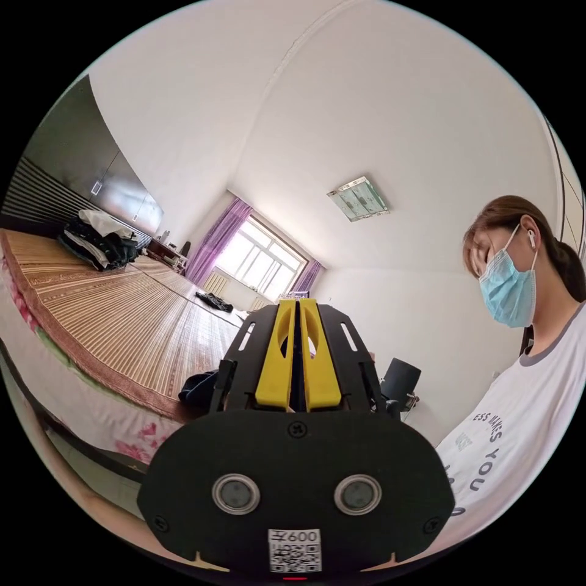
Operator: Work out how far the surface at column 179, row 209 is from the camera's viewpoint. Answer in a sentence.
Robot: Measured from the camera, the surface at column 179, row 209 is 292 centimetres away.
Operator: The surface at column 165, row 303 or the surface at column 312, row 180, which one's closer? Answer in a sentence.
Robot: Looking at the surface at column 312, row 180 and the surface at column 165, row 303, what sits nearer the lens is the surface at column 165, row 303.
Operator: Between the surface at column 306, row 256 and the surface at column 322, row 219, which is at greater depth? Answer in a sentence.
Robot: Of the surface at column 306, row 256 and the surface at column 322, row 219, the one farther from the camera is the surface at column 306, row 256.
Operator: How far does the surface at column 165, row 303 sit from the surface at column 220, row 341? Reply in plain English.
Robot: Straight-line distance, the surface at column 220, row 341 to the surface at column 165, row 303: 51 centimetres.
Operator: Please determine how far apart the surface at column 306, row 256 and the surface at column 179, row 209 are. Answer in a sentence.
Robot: The Euclidean distance from the surface at column 306, row 256 to the surface at column 179, row 209 measures 496 centimetres.
